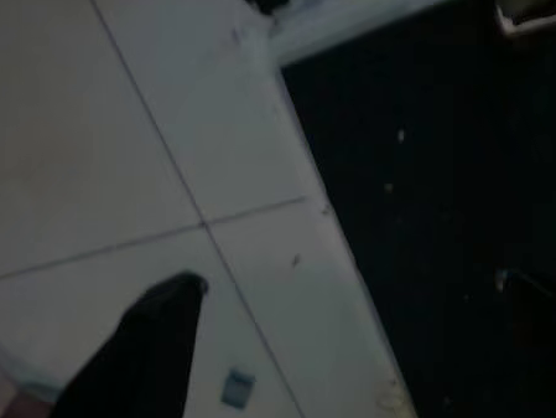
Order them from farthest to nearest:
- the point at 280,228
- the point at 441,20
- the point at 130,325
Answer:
the point at 280,228 → the point at 441,20 → the point at 130,325

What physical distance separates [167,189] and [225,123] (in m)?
0.15

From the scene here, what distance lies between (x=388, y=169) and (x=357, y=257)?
13.4cm

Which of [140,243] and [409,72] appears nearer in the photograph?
[409,72]

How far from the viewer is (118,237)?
803 mm

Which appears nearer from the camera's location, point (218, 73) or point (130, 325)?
point (130, 325)

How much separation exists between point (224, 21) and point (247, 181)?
0.653ft

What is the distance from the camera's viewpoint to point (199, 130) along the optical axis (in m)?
0.67

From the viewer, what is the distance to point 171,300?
9.3 cm

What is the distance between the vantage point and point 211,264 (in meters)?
0.77

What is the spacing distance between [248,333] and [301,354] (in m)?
0.09

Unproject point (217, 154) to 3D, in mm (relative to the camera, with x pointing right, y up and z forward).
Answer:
(-79, 72, 675)

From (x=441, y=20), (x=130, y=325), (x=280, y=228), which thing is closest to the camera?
(x=130, y=325)

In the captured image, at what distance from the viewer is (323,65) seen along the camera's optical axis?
578mm

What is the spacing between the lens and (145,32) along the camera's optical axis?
0.64 m

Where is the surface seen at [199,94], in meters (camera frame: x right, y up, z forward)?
(-0.097, 0.143, 0.646)

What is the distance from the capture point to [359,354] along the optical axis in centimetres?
74.5

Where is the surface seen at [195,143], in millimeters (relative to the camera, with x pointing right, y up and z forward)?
(-109, 87, 683)

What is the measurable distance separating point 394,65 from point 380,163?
0.384ft

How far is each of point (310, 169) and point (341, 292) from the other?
0.19 m

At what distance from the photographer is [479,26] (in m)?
0.50

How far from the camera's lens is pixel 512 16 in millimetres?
467

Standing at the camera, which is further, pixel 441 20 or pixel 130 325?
pixel 441 20
